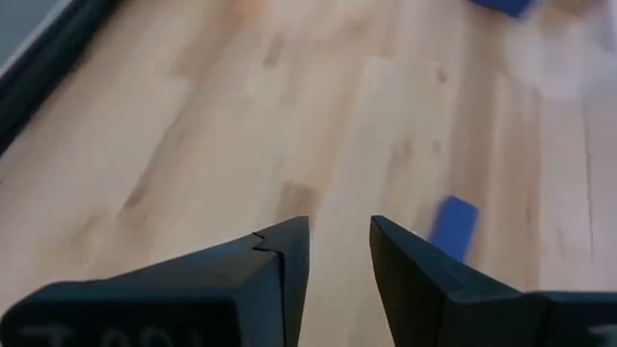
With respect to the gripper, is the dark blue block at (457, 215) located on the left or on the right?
right

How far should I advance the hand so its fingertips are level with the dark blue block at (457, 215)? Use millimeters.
122

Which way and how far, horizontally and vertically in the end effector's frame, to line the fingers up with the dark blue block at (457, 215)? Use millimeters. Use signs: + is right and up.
(103, -56)

